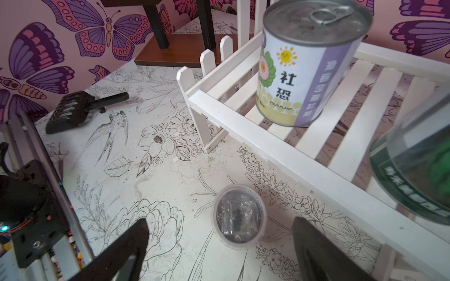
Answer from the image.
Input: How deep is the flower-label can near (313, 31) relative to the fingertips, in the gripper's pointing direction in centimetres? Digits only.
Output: 7.0
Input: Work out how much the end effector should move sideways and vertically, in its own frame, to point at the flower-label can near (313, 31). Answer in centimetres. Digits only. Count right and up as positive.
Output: (+6.4, +10.1)
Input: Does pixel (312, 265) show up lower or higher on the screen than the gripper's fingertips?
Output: lower
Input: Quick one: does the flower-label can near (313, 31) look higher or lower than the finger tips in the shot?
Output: higher
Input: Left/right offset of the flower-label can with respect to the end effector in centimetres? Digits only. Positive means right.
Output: +6.4
